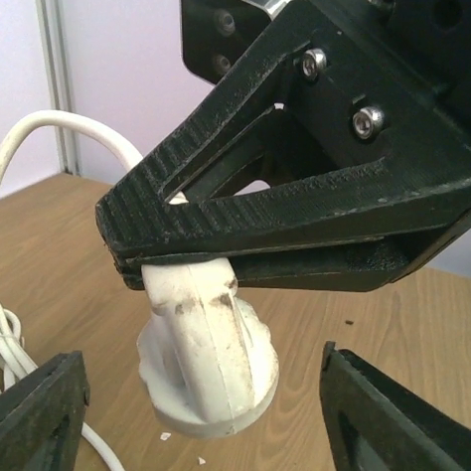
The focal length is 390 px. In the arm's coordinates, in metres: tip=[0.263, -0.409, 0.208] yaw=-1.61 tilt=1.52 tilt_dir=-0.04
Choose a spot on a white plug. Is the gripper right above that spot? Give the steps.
White plug: at (208, 362)
Spot straight below the gripper: (204, 376)
Error right in the picture ≈ 0.000 m
Error up in the picture ≈ -0.010 m, after correcting for the viewing angle (in raw pixels, the point is above the landing spot)
Picture right, in the arm's axes = (cos(yaw), sin(yaw)) = (cos(-1.61), sin(-1.61)) = (-0.039, -0.999)
Picture up, in the arm's axes = (-sin(yaw), cos(yaw)) = (0.999, -0.039)
Move = error right × picture right + error up × picture up = 0.000 × (-0.039, -0.999) + (-0.010) × (0.999, -0.039) = (-0.010, 0.000) m
Goal = tip + move = (0.263, -0.409) + (-0.010, 0.000) = (0.253, -0.409) m
Distance to move = √((-0.010)² + 0.000²) = 0.010 m
Lined up (within 0.02 m)? 0.010 < 0.02, so yes
